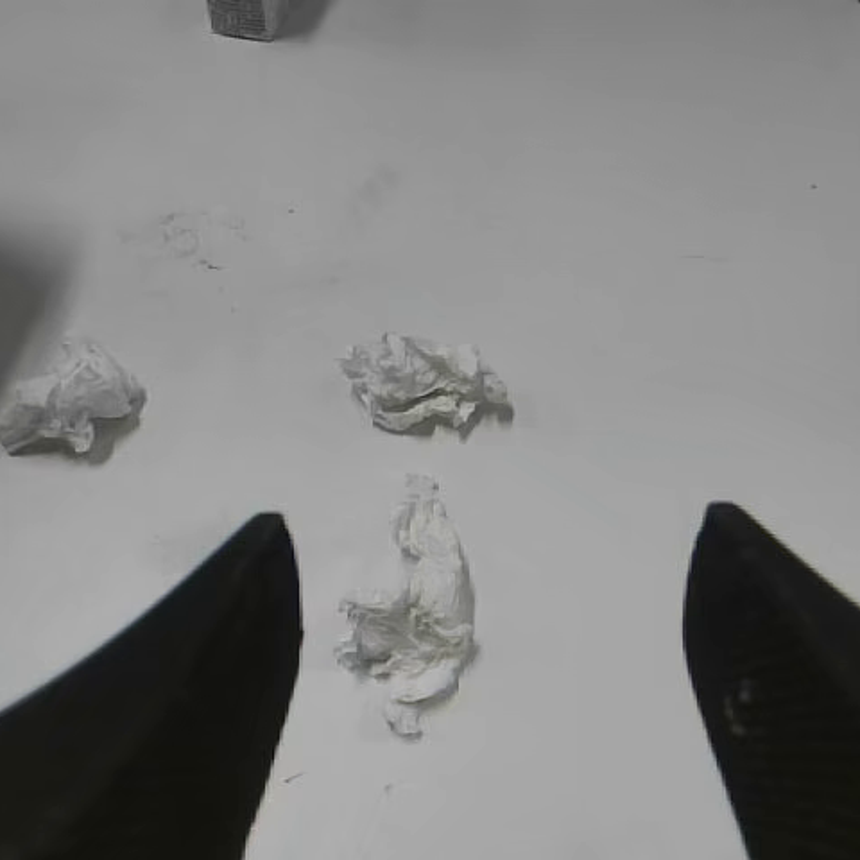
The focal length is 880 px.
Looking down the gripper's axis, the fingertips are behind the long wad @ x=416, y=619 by 14.3 cm.
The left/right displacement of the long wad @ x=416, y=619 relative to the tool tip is 2.6 cm to the left.
